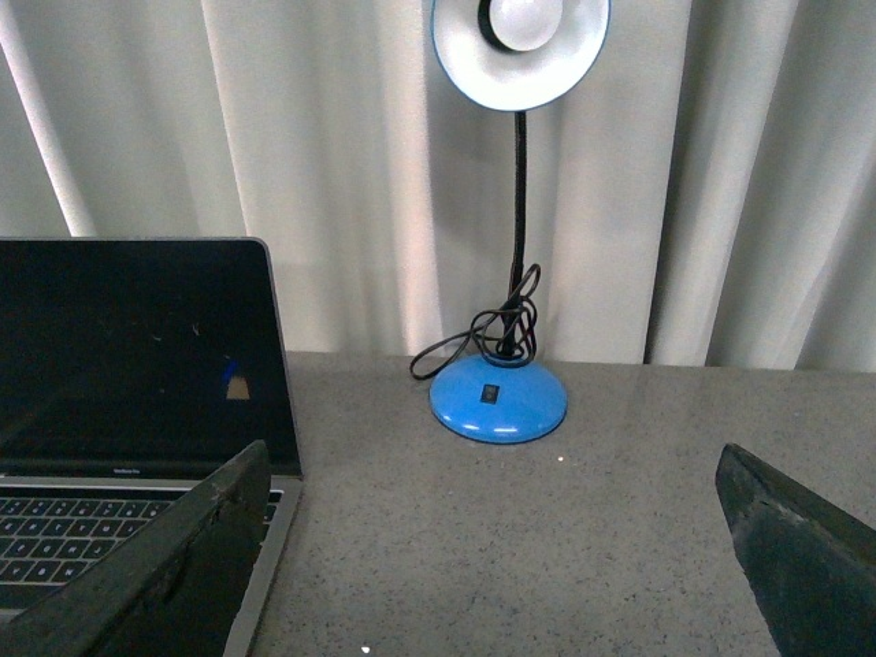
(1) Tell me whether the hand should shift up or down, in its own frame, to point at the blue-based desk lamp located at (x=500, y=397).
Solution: To aim directly at the blue-based desk lamp located at (x=500, y=397), the end effector must shift, in its own frame, down.
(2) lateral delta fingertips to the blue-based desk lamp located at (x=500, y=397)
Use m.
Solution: 0.05 metres to the right to line up with the blue-based desk lamp located at (x=500, y=397).
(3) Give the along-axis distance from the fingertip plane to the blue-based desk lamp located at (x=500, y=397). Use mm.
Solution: 349 millimetres from the fingertips.
